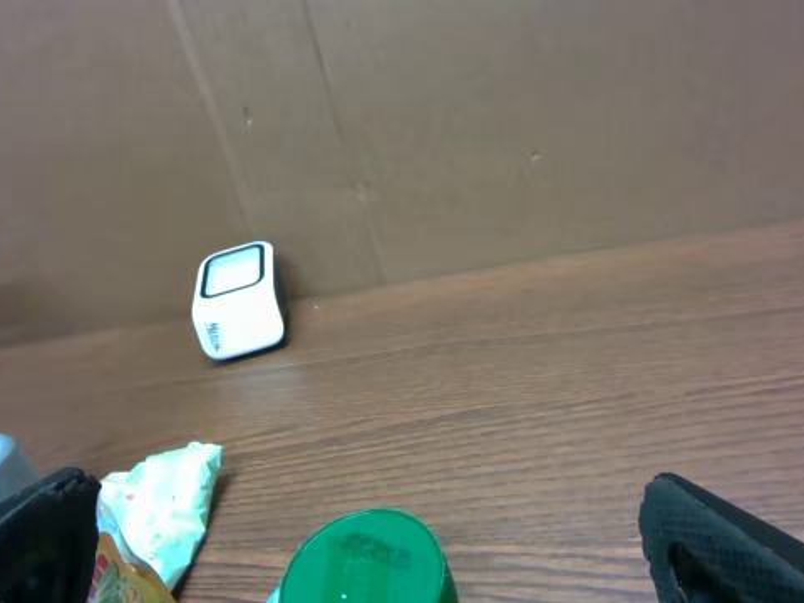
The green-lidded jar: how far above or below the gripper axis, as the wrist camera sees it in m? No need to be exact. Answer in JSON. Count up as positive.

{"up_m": -0.11}

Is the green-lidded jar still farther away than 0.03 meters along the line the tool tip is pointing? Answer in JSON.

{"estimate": true}

